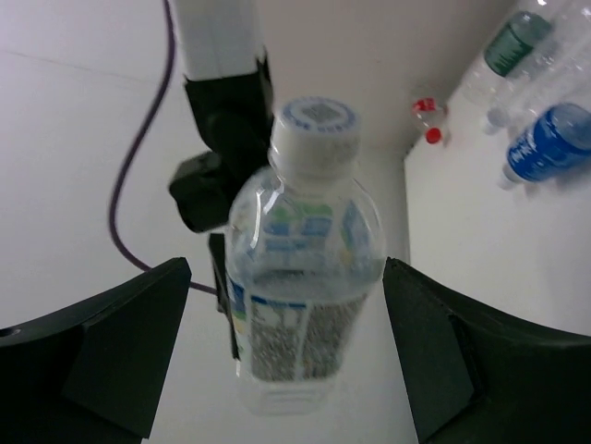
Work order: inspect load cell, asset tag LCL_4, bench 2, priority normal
How far are pixel (116, 72) and the blue bottle near (549, 143) from each other? -> 901 millimetres
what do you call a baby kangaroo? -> a joey
Work out how far the blue bottle near (549, 143) is from the camera's viewpoint. -> 377 millimetres
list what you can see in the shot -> Several plastic bottles, black gripper jaws, a black and white mechanical part, a dark purple cable and a white surface.
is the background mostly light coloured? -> yes, mostly white
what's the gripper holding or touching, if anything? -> clear bottle between the jaws, contact unclear
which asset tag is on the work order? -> The asset tag is LCL_4.
